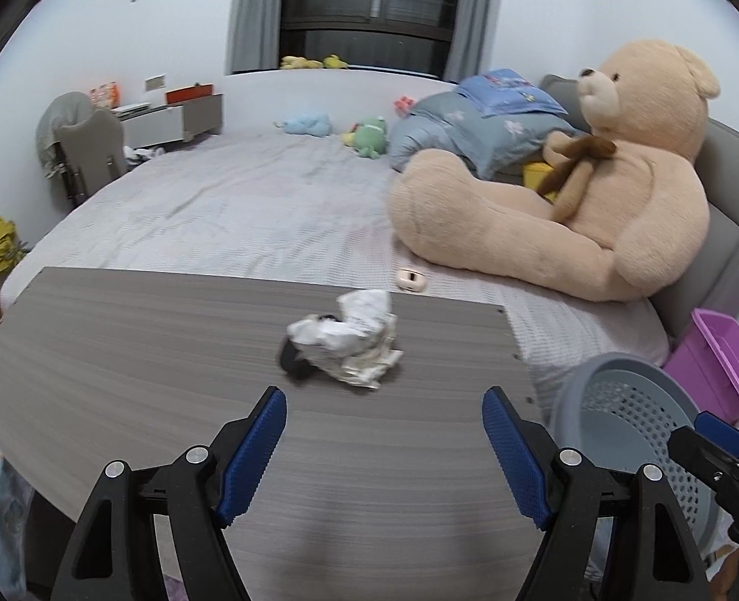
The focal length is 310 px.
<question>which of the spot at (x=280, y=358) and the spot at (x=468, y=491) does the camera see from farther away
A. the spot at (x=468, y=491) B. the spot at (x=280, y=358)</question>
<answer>B</answer>
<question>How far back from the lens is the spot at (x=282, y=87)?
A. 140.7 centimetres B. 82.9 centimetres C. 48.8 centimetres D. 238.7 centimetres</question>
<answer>A</answer>
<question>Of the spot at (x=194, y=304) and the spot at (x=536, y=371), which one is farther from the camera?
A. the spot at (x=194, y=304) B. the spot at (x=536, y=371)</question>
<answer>B</answer>
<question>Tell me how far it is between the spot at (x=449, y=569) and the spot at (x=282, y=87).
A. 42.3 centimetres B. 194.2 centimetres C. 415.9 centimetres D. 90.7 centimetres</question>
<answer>B</answer>
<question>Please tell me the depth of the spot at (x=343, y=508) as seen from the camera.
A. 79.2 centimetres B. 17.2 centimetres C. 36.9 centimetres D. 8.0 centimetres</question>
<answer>B</answer>
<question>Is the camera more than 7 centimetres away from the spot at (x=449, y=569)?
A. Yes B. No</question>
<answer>A</answer>
